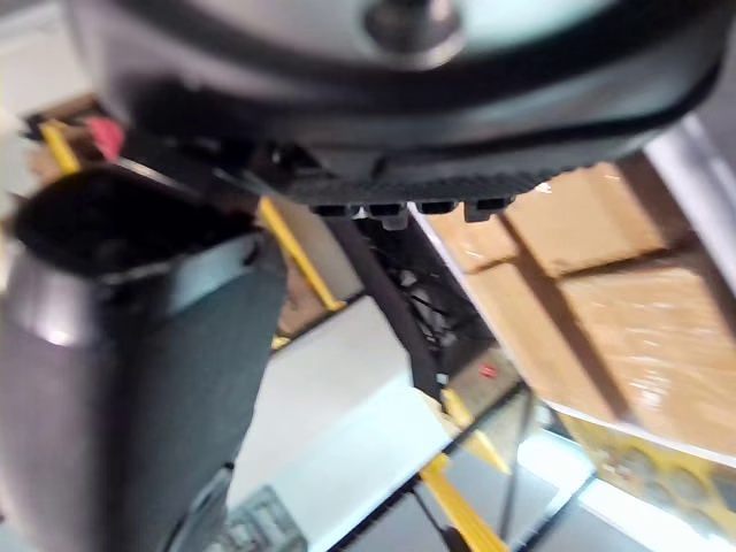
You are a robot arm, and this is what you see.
Between the spot at [381, 199] and the spot at [365, 64], the nearer to the camera turns out to be the spot at [365, 64].
The spot at [129, 491] is at a depth of 7 centimetres.
The camera is separated from the spot at [558, 113] by 5 centimetres.
Between the spot at [461, 190] and the spot at [202, 501], the object deeper in the scene is the spot at [202, 501].
